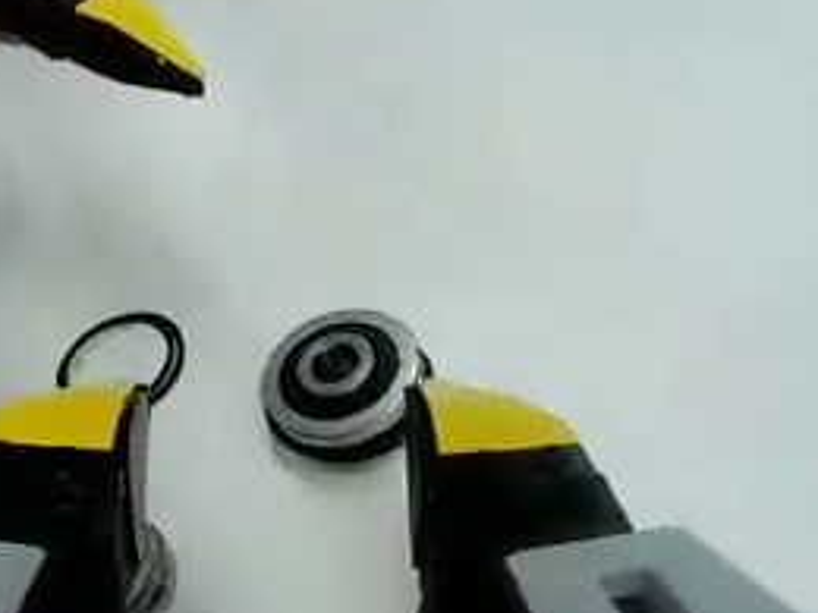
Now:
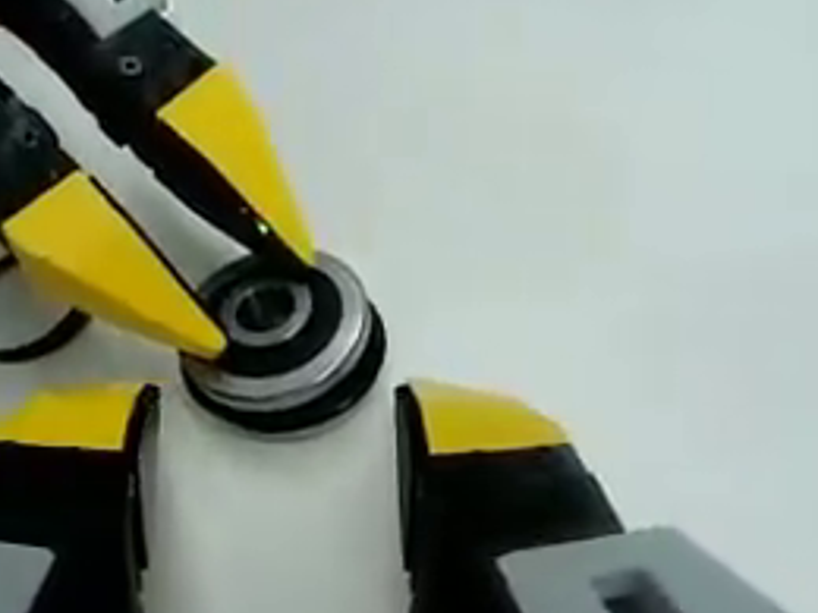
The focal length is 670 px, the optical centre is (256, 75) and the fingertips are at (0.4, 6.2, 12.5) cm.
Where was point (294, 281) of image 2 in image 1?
[358, 337]
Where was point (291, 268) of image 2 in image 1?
[356, 326]
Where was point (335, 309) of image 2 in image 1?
[392, 360]
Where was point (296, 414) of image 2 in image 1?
[357, 450]
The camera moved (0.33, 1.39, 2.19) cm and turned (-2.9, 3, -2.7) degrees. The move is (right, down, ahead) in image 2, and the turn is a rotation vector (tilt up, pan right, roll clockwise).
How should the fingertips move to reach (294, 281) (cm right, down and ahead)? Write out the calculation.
Match in image 1: (358, 337)
Lens distortion: too large to triangulate
Depth by eye: about 13.8 cm
Right of the camera: about 0.8 cm
Down from the camera: about 4.4 cm
Offset = (right, down, depth) - fingertips = (0.8, 4.4, 13.8) - (0.4, 6.2, 12.5) = (0.4, -1.8, 1.3) cm
Between the fingers? maybe
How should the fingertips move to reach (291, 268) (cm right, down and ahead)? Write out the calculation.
Match in image 1: (356, 326)
Lens distortion: too large to triangulate
Depth by eye: about 14.0 cm
Right of the camera: about 0.7 cm
Down from the camera: about 4.2 cm
Offset = (right, down, depth) - fingertips = (0.7, 4.2, 14.0) - (0.4, 6.2, 12.5) = (0.3, -2.0, 1.5) cm
Between the fingers? no
